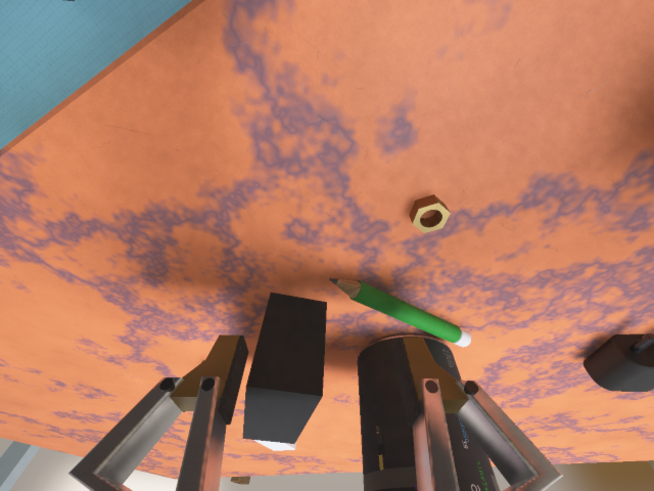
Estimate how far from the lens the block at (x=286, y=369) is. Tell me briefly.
Maybe 0.117 meters.
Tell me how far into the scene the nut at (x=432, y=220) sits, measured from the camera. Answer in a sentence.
I'd estimate 0.108 meters.
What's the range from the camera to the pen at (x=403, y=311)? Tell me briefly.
0.139 meters or so.
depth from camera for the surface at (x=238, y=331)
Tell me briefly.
Roughly 0.176 meters.
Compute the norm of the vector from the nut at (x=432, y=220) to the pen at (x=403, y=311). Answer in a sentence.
The distance is about 0.056 meters.
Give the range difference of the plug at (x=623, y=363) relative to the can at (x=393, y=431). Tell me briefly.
0.022 meters farther.
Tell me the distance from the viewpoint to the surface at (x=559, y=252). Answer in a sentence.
I'd say 0.120 meters.
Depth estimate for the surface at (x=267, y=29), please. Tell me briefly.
Somewhere near 0.072 meters.
